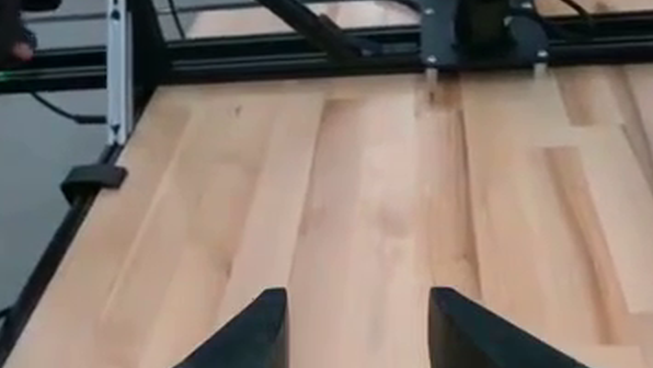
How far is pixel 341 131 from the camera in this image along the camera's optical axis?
1.866ft

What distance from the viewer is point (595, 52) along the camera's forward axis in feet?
1.961

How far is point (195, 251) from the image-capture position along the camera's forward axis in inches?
18.52

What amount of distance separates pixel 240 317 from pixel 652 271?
1.306ft

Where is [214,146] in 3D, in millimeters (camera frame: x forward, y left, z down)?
(574, 109, -36)

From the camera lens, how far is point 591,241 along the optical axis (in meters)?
0.434

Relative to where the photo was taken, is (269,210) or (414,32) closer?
(269,210)

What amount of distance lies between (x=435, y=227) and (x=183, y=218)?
0.209 meters

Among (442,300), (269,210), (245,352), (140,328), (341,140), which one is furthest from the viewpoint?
(341,140)

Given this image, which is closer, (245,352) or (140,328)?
(245,352)

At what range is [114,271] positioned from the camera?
1.522 feet

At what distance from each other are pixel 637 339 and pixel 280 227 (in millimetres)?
263

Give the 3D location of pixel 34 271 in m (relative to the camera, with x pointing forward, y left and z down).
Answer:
(0.472, 0.238, 0.071)

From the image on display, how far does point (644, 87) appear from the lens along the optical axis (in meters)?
0.563

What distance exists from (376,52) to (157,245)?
0.307 metres

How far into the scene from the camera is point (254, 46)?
2.226 feet

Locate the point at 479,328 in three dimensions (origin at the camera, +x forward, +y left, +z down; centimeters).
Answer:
(8.6, -2.2, 2.1)

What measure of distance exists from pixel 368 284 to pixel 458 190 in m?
0.119

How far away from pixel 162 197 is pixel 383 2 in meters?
0.384

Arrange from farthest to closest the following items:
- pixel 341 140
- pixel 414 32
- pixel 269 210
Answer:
1. pixel 414 32
2. pixel 341 140
3. pixel 269 210

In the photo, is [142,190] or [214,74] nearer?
[142,190]

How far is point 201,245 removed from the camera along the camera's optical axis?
0.475 metres

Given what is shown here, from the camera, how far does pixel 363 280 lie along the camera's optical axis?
0.430 metres
